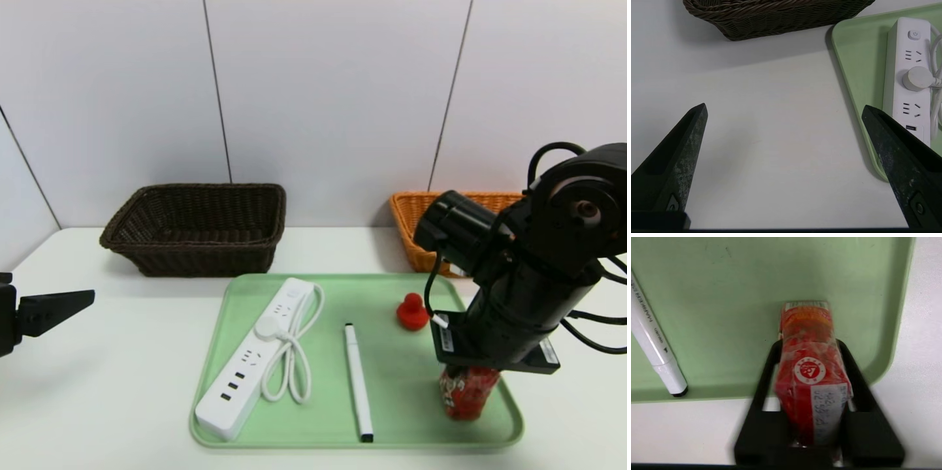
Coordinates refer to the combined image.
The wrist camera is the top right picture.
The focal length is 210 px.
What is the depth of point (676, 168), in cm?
8.0
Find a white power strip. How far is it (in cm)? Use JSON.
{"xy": [913, 80], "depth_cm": 26.8}
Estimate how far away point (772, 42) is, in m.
0.35
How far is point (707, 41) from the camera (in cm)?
35.9
